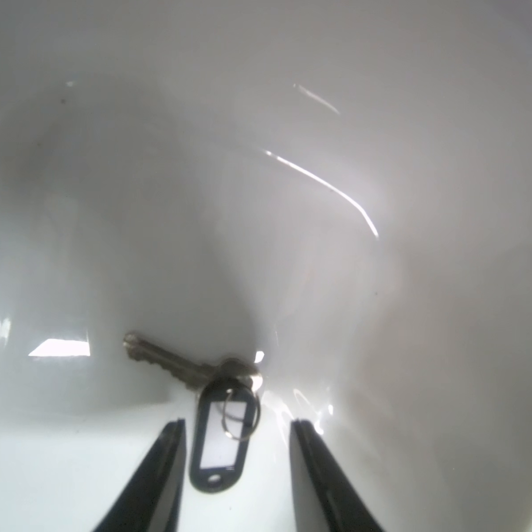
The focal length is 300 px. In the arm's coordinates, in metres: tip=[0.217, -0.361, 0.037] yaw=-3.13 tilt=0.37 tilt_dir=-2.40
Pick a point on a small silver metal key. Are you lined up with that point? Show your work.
Small silver metal key: at (196, 375)
Going straight down, the gripper lands at: (233, 396)
Offset right in the image ≈ -0.013 m
Offset up in the image ≈ 0.008 m
Image right, in the arm's axes = (cos(yaw), sin(yaw)) = (cos(-3.13), sin(-3.13)) = (-1.000, -0.012)
Image up, in the arm's axes = (-sin(yaw), cos(yaw)) = (0.012, -1.000)
Move = offset right × image right + offset up × image up = -0.013 × (-1.000, -0.012) + 0.008 × (0.012, -1.000) = (0.013, -0.008) m
New position = tip + move = (0.217, -0.361) + (0.013, -0.008) = (0.230, -0.369) m
Distance to move = √(0.013² + (-0.008)²) = 0.015 m
Lined up (within 0.02 m)? 0.015 < 0.02, so yes
